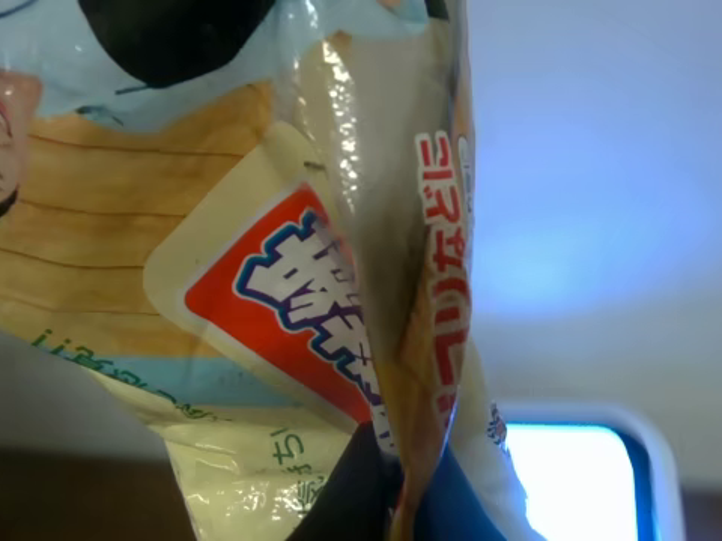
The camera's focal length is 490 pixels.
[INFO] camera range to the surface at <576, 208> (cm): 18.5
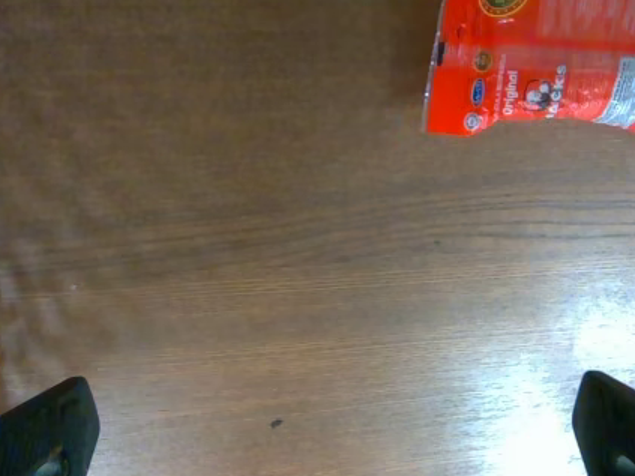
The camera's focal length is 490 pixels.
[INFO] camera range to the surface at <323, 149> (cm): 30.7
